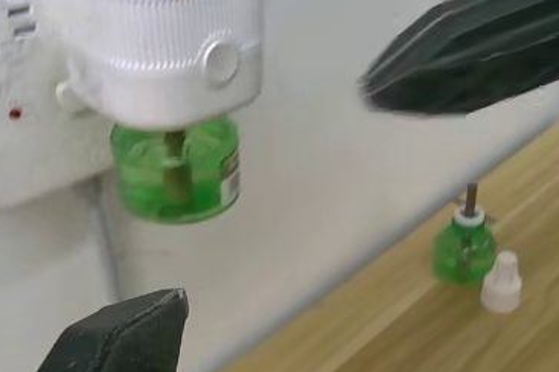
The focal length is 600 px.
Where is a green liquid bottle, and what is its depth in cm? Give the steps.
Pixel: (463, 252)
Edges: (466, 215), (466, 282)
Apparent size = 282 - 215 = 67 px
Real size ~ 5.1 cm
Distance = focal length * real size / apparent size = 600 * 5.1 / 67 = 45.7 cm
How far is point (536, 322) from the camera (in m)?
0.431
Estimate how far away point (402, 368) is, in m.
0.407
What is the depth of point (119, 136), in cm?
19.8
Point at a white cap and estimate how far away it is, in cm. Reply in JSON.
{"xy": [501, 285], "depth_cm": 42.7}
